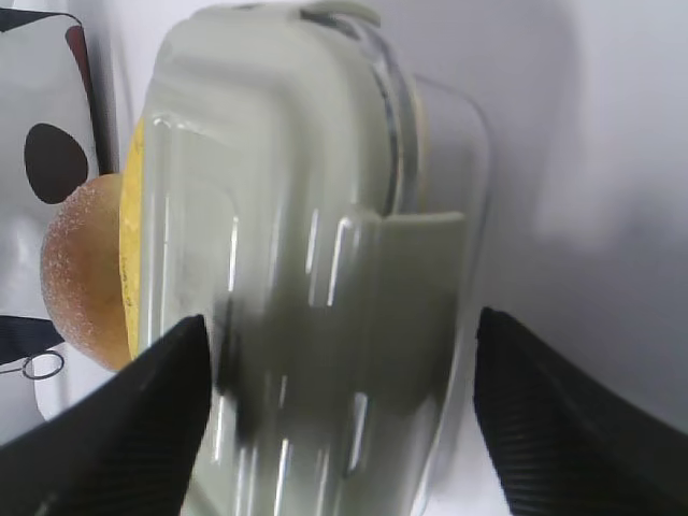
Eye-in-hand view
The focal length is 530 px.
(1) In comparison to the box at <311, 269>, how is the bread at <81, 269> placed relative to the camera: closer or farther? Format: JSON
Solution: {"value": "farther"}
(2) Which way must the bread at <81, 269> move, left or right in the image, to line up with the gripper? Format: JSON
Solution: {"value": "right"}
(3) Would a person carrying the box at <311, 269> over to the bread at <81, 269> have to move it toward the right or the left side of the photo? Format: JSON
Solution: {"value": "left"}
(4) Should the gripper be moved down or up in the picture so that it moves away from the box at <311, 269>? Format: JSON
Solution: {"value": "down"}
